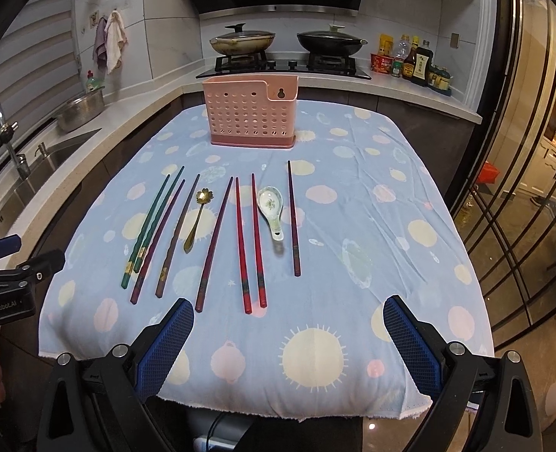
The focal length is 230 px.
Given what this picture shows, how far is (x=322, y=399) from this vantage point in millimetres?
177

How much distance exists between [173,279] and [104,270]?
125mm

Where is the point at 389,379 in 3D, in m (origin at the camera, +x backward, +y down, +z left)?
(-0.177, 0.152, -0.109)

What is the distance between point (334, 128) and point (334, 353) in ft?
1.676

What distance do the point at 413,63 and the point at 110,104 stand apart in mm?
1516

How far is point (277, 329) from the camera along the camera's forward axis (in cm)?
22.3

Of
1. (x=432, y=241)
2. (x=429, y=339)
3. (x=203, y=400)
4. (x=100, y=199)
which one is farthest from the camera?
(x=100, y=199)

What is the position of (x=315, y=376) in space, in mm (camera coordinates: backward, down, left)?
(-188, 142, -34)

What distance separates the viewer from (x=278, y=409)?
0.598 ft

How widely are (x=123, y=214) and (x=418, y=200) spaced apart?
51.5 centimetres

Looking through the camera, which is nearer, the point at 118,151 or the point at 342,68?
the point at 118,151

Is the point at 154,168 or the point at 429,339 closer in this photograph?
the point at 429,339

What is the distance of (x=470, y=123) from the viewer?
2.360 feet

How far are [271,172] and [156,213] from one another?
20.7cm

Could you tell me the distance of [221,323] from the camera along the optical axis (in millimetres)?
227

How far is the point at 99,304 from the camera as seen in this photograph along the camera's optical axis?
23.3 centimetres

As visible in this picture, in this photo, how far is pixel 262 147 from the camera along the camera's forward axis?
47.0 cm

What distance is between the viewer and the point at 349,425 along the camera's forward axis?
207 millimetres

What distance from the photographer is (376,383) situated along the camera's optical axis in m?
0.177

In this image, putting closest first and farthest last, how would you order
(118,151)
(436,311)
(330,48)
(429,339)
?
(429,339) < (436,311) < (118,151) < (330,48)

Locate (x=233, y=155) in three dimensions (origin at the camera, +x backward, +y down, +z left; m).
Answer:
(-0.451, -0.141, 0.089)

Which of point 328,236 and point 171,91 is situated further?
point 171,91

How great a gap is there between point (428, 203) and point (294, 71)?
2.571ft
